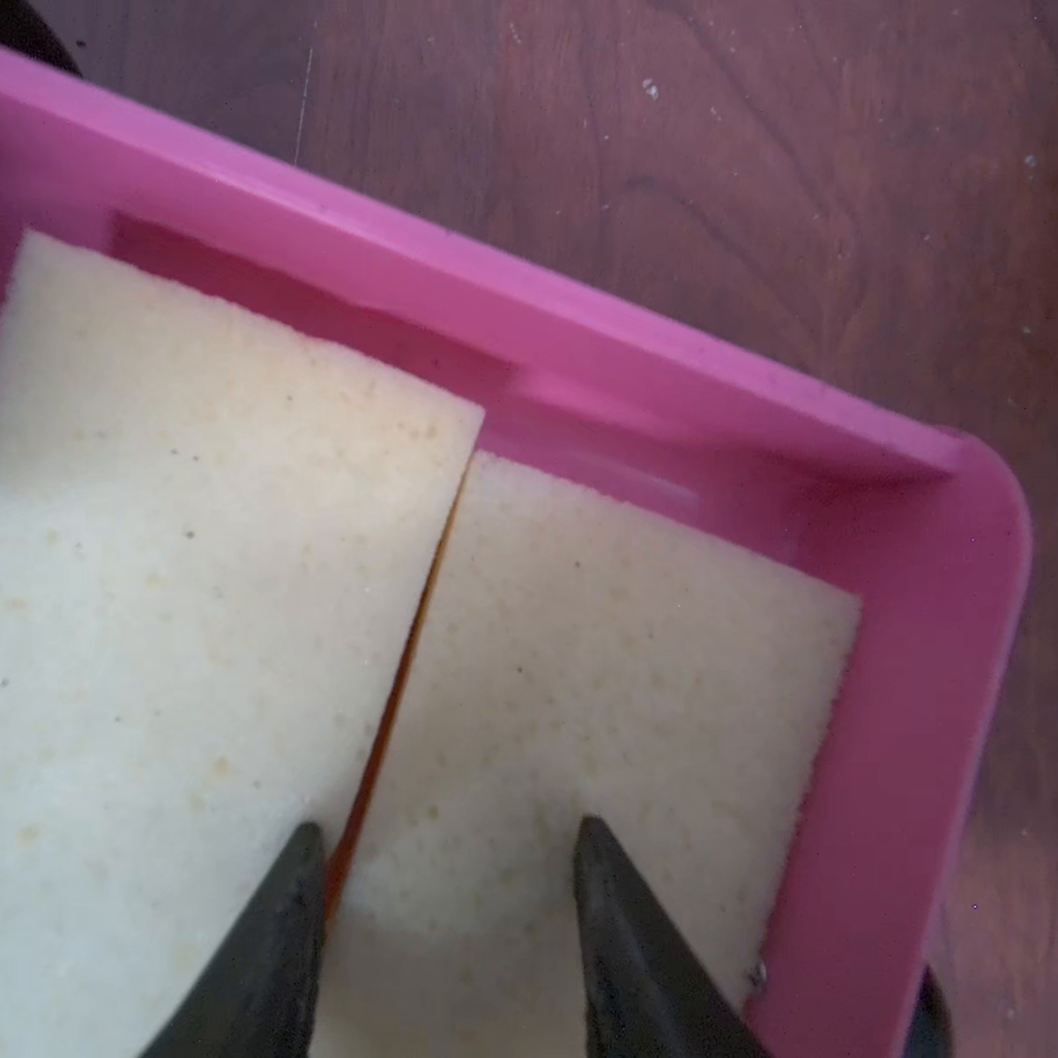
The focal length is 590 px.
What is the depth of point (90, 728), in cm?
9.0
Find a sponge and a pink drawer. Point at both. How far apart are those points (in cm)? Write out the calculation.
Sponge: pixel (628, 642), depth ≈ 9.6 cm
Pink drawer: pixel (279, 201), depth ≈ 7.9 cm
Difference across the image ≈ 7.7 cm
Depth difference = 9.6 − 7.9 = 1.7 cm
Distance = √(difference across the image² + depth difference²) = √(7.7² + 1.7²) = 7.9 cm
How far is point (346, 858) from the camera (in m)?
0.091
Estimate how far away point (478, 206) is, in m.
0.165
